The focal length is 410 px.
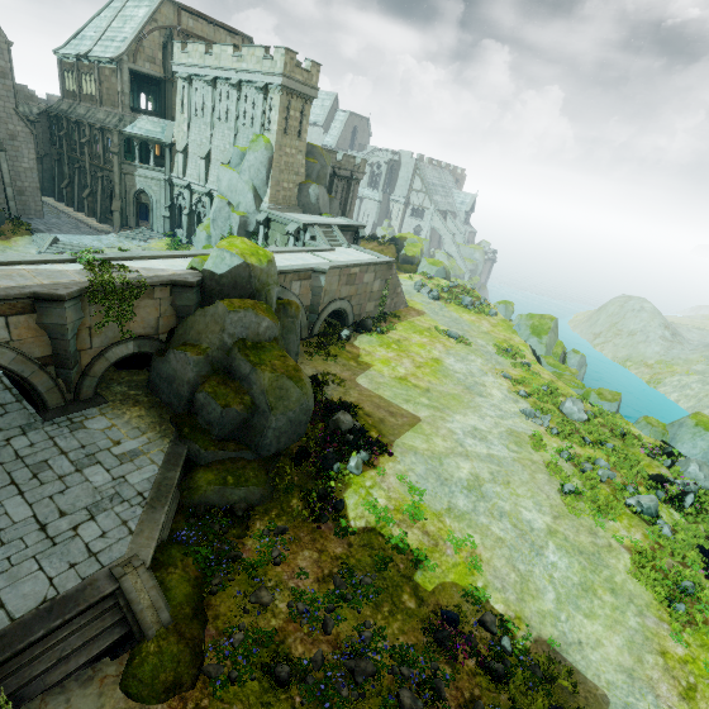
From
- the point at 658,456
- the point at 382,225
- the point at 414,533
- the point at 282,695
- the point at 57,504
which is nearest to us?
the point at 282,695

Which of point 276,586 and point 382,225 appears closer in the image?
point 276,586

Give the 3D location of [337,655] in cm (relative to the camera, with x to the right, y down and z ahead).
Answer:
(-47, 829, 1078)

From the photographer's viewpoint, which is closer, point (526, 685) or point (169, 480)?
point (526, 685)

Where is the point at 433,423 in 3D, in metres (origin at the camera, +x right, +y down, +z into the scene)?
(4.04, 3.56, 20.72)

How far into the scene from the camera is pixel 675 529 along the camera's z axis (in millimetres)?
17008

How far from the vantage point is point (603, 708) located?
11.2 m

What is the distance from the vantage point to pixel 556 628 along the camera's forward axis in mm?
13312

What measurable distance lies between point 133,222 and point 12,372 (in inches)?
1290

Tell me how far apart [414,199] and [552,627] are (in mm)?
70004

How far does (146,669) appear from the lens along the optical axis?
31.1ft

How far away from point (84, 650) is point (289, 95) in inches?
1379

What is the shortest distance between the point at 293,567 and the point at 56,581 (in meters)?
6.53

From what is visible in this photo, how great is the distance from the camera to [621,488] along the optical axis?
18983mm

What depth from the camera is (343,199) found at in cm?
4546

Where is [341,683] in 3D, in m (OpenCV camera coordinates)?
(-0.35, 8.59, 10.19)

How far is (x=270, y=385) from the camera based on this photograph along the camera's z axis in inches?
618

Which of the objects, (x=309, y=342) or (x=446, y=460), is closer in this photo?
(x=446, y=460)

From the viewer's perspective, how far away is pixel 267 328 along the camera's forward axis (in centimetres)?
1746

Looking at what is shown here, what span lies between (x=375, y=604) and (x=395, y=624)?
0.81 meters

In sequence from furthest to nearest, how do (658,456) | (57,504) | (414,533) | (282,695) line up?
(658,456)
(414,533)
(57,504)
(282,695)

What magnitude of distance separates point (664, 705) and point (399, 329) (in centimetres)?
2480

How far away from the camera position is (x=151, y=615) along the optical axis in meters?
10.3
